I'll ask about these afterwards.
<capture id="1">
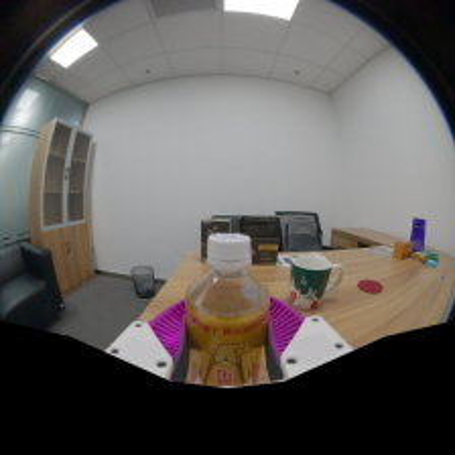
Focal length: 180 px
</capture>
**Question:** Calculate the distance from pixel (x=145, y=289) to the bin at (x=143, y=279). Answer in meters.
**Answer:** Somewhere around 0.11 metres.

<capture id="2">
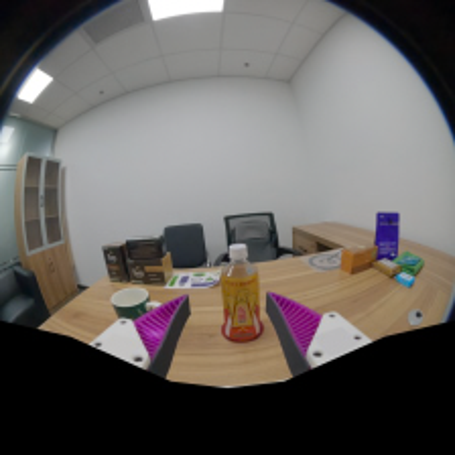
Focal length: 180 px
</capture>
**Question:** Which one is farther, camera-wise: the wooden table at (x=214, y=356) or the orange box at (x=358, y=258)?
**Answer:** I think the orange box.

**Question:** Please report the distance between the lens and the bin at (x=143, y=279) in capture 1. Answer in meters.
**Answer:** 1.52 metres, roughly.

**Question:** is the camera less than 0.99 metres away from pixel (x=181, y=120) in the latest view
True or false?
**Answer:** False.

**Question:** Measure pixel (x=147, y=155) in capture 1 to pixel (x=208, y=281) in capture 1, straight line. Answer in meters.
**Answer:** Approximately 2.01 metres.

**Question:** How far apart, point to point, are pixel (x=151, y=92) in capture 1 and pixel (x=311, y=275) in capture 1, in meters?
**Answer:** I'd say 2.49 metres.

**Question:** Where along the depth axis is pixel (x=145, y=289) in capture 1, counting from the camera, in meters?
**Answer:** The camera is 1.54 metres from pixel (x=145, y=289) in capture 1.

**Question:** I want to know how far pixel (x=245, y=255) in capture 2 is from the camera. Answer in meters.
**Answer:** The depth is 0.27 metres.

